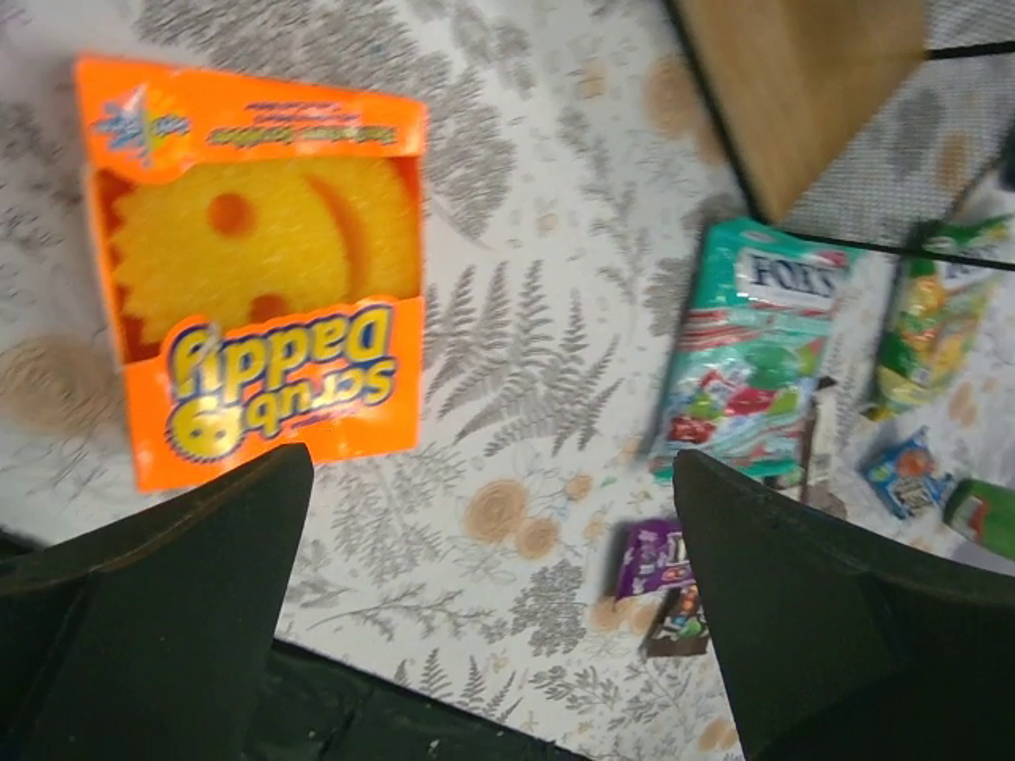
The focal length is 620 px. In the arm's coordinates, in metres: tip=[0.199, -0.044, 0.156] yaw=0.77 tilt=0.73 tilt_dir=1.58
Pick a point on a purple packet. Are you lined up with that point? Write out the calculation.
Purple packet: pixel (654, 563)
Where the gripper would land if lowered straight down: (349, 348)
Gap right in the image ≈ 0.200 m
Gap up in the image ≈ -0.191 m
Image right, in the arm's axes = (cos(yaw), sin(yaw)) = (cos(0.77), sin(0.77)) = (0.718, 0.696)
Image up, in the arm's axes = (-sin(yaw), cos(yaw)) = (-0.696, 0.718)
Move = gap right × image right + gap up × image up = 0.200 × (0.718, 0.696) + (-0.191) × (-0.696, 0.718) = (0.277, 0.002) m
New position = tip + move = (0.199, -0.044) + (0.277, 0.002) = (0.476, -0.042) m
Distance to move = √(0.277² + 0.002²) = 0.277 m
Lined up (within 0.02 m)? 0.277 ≥ 0.02, so no
